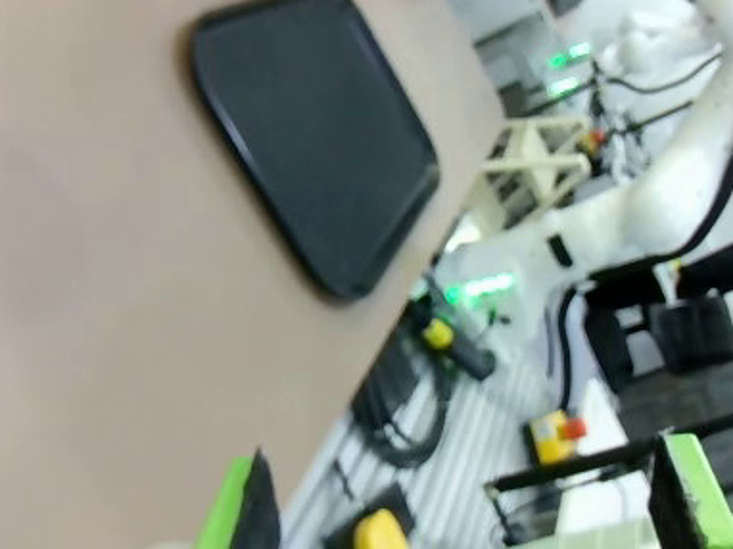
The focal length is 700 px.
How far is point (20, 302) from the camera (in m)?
0.318
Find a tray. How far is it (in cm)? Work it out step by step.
Location: (311, 135)
Endpoints: (248, 1), (396, 254)
Size in pixels = √((396 - 248)² + (254 - 1)²) = 293 px
True size ≈ 26.9 cm
Depth = focal length · true size / size in pixels = 700 · 26.9 / 293 = 64.3 cm
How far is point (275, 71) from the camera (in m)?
0.604
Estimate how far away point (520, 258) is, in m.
1.072
